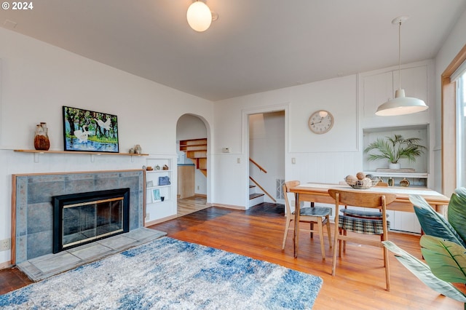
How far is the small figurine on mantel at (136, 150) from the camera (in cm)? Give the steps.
Endpoints: (128, 149), (142, 149)
True span ≈ 22.7 cm
Span in pixels = 142 − 128 = 14 px
Focal length ≈ 220 px
Distance from the camera = focal length × true span / span in pixels = 220 × 22.7 / 14 = 356.7 cm
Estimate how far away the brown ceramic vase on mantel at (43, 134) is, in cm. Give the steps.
Endpoints: (42, 122), (42, 150)
True span ≈ 33.5 cm
Span in pixels = 150 − 122 = 28 px
Distance from the camera = focal length × true span / span in pixels = 220 × 33.5 / 28 = 263.2 cm
